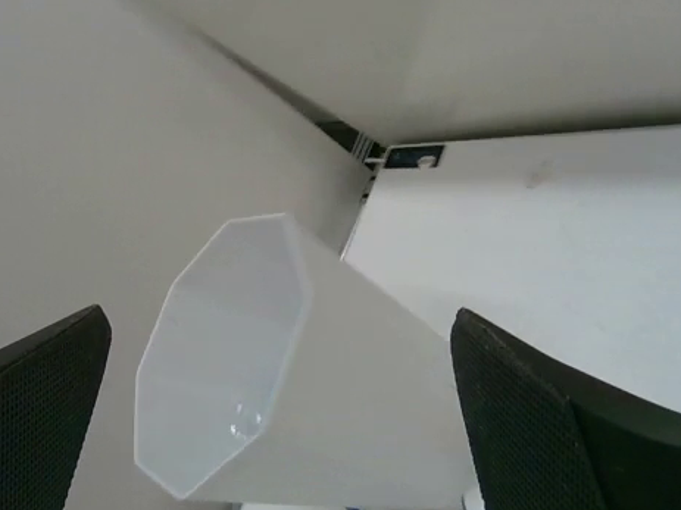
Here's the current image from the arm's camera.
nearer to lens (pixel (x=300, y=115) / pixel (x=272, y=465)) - pixel (x=272, y=465)
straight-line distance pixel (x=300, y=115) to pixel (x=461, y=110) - 0.256 m
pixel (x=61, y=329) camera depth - 0.123 m
